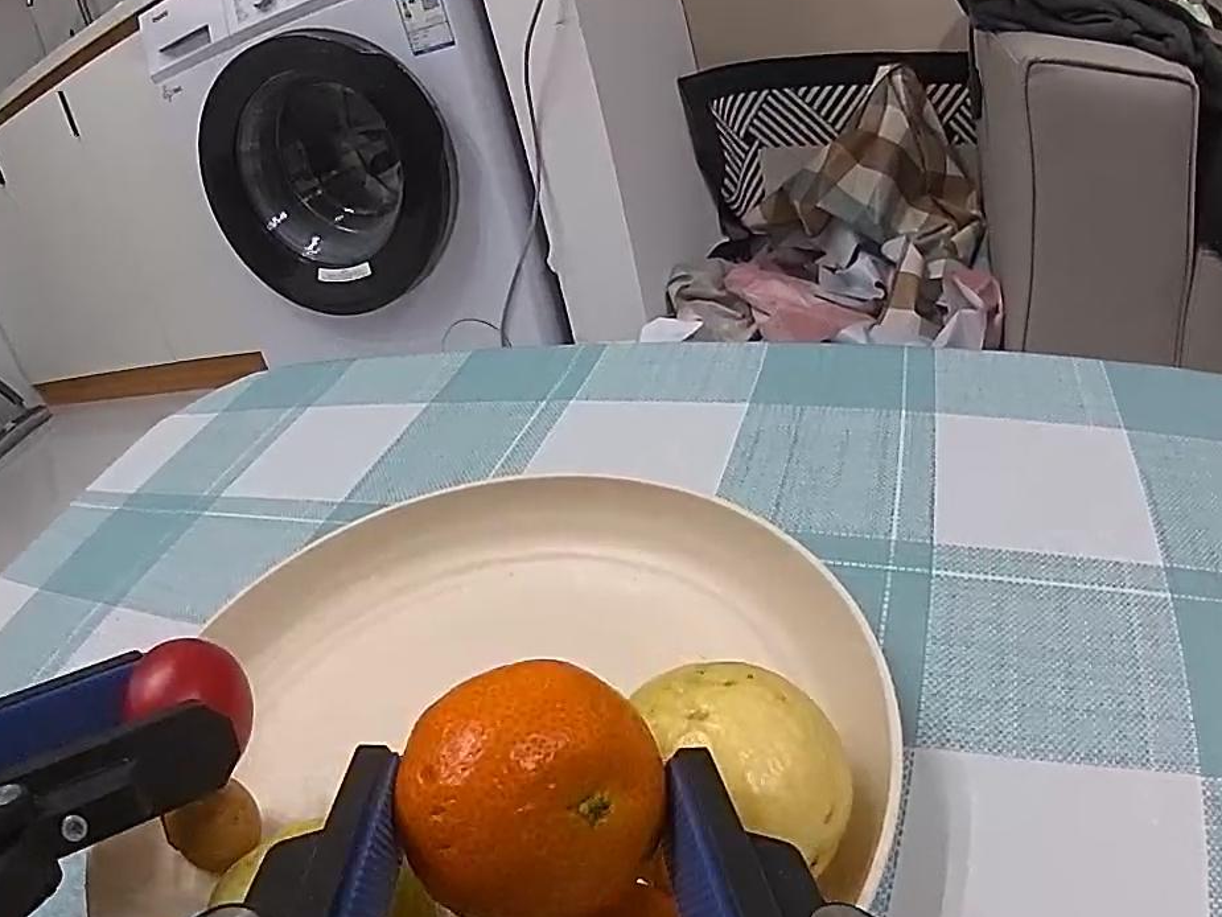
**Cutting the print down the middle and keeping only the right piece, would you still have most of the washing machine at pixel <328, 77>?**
no

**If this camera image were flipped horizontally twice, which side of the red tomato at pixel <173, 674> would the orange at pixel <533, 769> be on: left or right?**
right

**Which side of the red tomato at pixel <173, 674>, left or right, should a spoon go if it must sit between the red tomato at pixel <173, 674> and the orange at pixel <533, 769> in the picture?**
right

